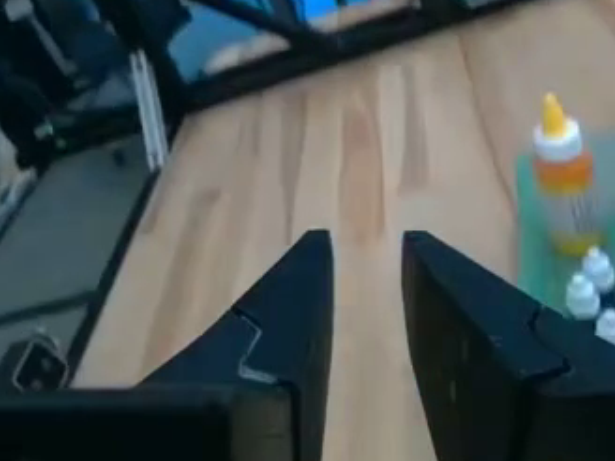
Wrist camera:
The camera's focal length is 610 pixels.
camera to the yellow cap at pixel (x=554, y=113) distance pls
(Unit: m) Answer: Approximately 0.36 m.
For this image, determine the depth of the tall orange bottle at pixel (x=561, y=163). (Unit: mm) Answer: I'd say 359 mm.
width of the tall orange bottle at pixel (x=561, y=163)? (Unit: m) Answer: My estimate is 0.03 m.
